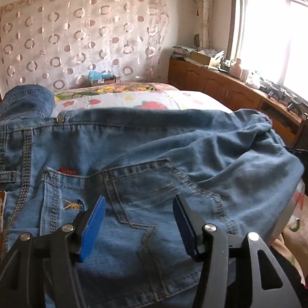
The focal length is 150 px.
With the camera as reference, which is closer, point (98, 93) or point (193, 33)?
point (98, 93)

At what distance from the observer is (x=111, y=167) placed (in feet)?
0.50

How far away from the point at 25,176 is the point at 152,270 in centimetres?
14.8

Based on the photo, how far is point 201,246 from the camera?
6.5cm

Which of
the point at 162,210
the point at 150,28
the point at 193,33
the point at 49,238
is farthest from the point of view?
the point at 193,33

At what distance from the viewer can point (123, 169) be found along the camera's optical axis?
0.15 metres

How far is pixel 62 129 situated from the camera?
0.15m

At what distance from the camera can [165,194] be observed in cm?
14.6

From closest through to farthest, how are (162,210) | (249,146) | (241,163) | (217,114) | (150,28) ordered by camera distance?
(162,210) < (241,163) < (249,146) < (217,114) < (150,28)

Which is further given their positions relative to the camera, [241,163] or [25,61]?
[25,61]

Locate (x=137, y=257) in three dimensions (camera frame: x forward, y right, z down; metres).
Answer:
(0.089, -0.010, 0.072)

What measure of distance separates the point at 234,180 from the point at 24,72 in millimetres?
2220

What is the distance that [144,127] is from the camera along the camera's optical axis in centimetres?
19.6

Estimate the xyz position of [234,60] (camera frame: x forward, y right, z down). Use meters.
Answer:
(1.502, 1.056, -1.202)

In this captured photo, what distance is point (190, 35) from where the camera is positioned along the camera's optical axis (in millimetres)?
1838

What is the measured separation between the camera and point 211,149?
19.2 cm

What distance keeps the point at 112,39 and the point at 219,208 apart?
210.0cm

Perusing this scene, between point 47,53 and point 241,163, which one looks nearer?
point 241,163

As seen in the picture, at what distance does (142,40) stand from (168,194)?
7.040 feet

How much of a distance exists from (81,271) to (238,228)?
0.14m

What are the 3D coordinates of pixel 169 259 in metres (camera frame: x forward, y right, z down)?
(0.092, 0.013, 0.075)

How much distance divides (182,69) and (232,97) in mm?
870

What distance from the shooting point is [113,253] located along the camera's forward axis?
90mm
